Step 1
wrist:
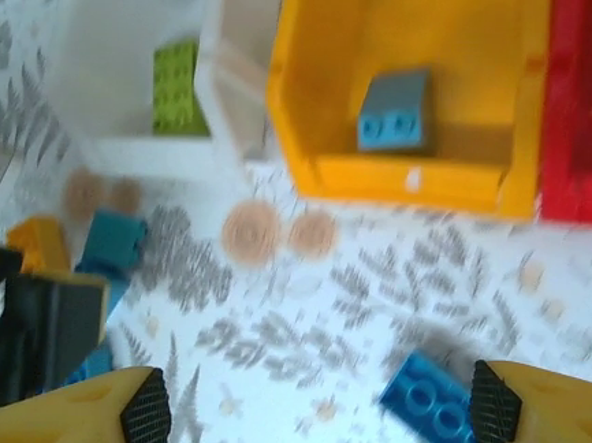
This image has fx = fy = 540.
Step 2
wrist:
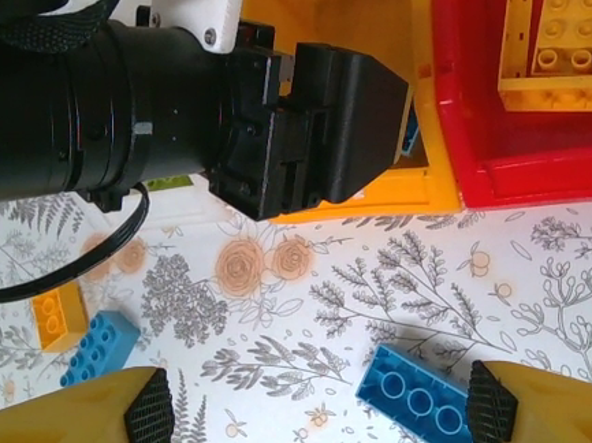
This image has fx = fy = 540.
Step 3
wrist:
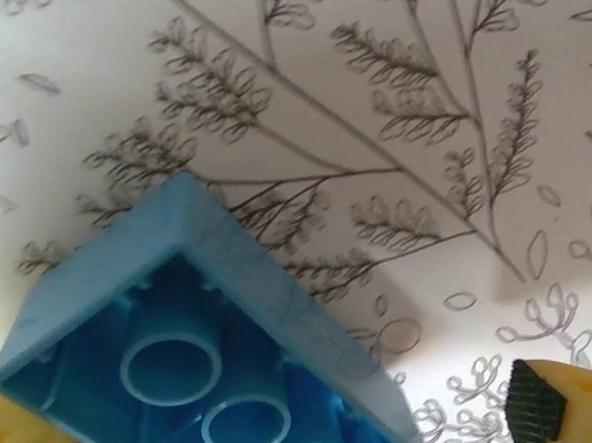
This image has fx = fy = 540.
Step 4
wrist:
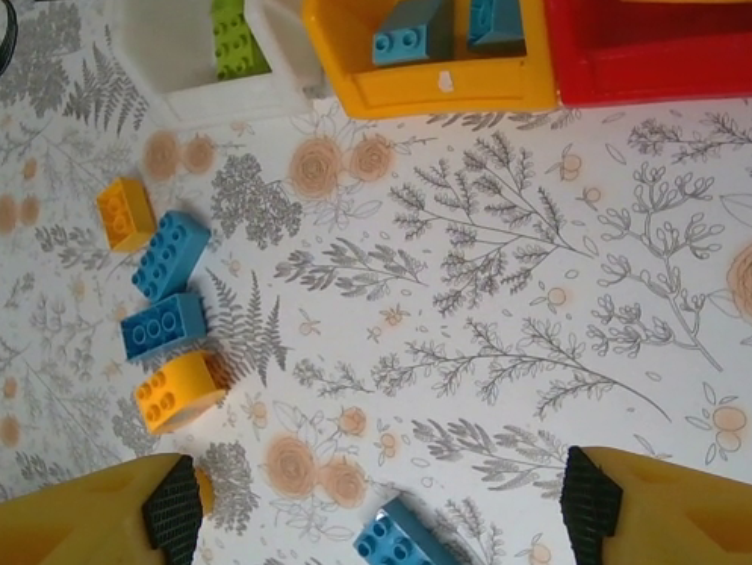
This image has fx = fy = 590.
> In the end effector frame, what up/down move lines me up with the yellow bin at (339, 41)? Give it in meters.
0.041 up
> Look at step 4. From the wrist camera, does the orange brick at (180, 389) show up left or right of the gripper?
left
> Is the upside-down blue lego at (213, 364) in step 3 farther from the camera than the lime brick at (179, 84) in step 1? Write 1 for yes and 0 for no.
0
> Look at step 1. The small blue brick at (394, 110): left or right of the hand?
right
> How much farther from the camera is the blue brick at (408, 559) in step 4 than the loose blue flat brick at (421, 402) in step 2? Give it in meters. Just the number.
0.049
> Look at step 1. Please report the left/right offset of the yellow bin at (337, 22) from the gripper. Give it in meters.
0.014 right
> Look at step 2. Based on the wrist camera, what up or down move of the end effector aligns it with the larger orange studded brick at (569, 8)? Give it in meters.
0.038 up
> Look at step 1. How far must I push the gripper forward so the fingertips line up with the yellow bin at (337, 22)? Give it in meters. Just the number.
0.233
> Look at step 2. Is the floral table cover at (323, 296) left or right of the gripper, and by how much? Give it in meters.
0.007 right
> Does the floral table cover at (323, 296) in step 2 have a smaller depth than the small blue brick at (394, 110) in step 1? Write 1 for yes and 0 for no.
0
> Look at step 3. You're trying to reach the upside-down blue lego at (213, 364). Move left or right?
left
